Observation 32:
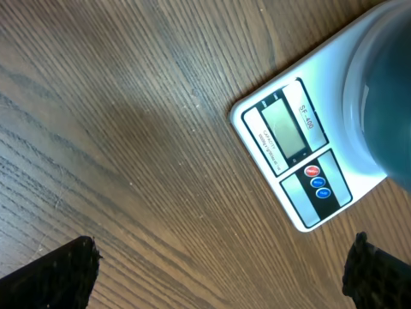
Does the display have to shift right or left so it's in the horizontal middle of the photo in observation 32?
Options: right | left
left
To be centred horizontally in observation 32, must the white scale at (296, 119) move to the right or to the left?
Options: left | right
left
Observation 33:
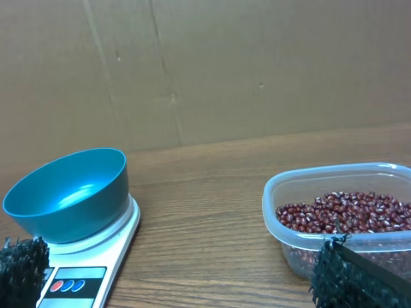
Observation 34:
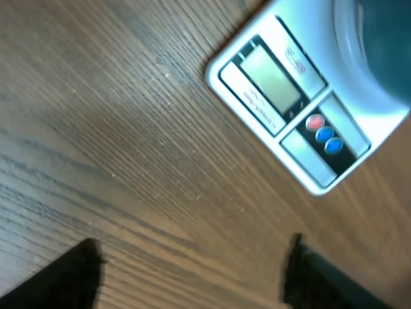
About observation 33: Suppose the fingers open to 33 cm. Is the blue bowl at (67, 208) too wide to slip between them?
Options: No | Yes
No
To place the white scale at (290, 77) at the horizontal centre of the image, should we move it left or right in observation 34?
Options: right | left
left
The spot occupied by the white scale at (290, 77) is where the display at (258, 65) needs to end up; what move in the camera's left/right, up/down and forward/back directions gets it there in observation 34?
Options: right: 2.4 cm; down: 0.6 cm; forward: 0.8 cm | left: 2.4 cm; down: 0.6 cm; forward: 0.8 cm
right: 2.4 cm; down: 0.6 cm; forward: 0.8 cm
